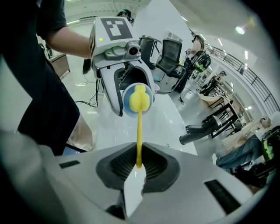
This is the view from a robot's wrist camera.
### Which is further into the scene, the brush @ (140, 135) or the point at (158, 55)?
point at (158, 55)

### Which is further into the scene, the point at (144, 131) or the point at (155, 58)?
point at (155, 58)

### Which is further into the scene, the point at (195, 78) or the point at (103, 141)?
point at (195, 78)

